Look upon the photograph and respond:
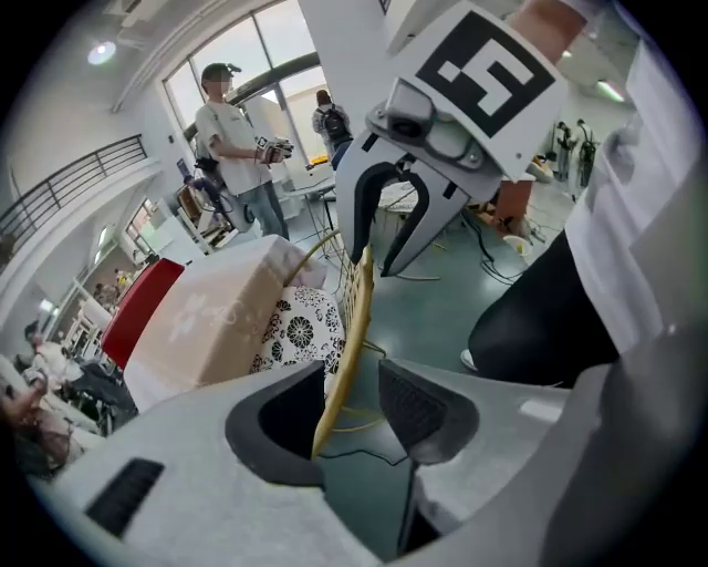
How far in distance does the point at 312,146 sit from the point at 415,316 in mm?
3894

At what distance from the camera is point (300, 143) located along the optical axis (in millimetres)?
2854

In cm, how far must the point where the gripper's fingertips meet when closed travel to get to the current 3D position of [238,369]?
35.5

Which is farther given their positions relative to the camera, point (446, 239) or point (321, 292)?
point (446, 239)

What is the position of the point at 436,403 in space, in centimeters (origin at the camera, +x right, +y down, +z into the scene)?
(3.4, 5.1, 5.6)

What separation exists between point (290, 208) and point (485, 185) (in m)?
2.81

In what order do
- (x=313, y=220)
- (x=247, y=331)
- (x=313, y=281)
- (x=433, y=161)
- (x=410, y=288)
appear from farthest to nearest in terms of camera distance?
(x=313, y=220) → (x=410, y=288) → (x=313, y=281) → (x=247, y=331) → (x=433, y=161)

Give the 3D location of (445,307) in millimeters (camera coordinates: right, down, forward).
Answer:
(519, 156, 878)

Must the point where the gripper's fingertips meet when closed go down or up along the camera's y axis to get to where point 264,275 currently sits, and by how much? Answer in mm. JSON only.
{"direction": "up", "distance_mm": 67}

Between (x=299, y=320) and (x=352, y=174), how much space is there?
0.45 meters

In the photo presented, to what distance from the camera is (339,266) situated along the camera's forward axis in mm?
1365

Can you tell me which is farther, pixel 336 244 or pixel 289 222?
pixel 289 222

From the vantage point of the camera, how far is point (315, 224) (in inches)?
81.29

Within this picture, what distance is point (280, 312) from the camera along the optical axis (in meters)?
0.51

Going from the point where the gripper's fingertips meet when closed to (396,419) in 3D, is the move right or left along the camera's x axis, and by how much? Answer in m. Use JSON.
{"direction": "right", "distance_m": 0.018}

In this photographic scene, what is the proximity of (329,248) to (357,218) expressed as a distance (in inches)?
58.67

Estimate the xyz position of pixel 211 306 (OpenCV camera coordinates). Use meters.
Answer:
(-0.356, 0.066, 0.342)

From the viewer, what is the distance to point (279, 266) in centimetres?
48.7

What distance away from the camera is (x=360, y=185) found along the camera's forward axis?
0.12 metres

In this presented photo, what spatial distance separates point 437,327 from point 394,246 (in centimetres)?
83.8

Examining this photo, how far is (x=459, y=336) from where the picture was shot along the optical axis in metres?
0.75

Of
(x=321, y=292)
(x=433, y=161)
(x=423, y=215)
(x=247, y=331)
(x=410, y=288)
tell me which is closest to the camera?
(x=433, y=161)

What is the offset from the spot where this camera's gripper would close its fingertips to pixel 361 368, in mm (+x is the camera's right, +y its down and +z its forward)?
(27, 389, 669)

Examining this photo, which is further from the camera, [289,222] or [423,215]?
[289,222]

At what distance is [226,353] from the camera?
0.911 ft

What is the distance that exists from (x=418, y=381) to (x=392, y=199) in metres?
0.93

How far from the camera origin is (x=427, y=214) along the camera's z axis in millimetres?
113
